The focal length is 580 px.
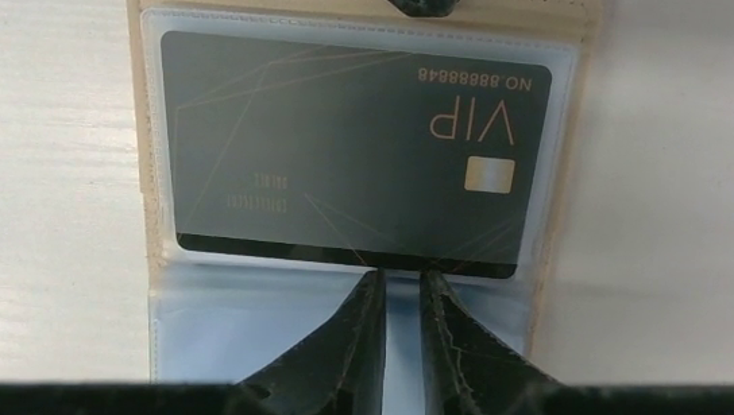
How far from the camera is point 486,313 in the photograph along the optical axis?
0.150 meters

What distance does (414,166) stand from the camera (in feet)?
0.446

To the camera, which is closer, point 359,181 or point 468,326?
point 468,326

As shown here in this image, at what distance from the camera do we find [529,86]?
0.127 m

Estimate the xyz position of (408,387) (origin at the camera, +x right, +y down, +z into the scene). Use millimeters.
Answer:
(11, 49, 158)

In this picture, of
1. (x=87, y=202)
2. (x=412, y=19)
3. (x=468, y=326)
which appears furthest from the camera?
(x=87, y=202)

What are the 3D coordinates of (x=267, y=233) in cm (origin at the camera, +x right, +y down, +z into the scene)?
(-2.4, 0.7, 14.5)

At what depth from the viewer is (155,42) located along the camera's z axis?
138mm

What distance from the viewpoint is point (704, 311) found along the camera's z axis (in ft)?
0.491

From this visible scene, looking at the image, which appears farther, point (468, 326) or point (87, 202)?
point (87, 202)

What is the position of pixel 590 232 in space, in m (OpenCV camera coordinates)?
(0.057, 0.006, 0.146)

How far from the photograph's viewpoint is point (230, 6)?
0.440ft

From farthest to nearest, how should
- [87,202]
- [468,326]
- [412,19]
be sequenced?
[87,202] > [412,19] > [468,326]

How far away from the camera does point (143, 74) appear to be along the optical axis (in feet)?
0.466

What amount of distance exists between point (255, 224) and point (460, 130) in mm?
55

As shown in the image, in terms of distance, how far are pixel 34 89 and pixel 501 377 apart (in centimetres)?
13.1

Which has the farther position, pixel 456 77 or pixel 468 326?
pixel 456 77

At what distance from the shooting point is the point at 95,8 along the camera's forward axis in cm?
13.9

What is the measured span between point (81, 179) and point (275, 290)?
0.057 meters

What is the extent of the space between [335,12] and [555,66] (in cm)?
5.0

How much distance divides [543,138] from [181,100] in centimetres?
8.4

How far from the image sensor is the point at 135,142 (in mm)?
148

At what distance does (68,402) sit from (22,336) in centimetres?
15.8
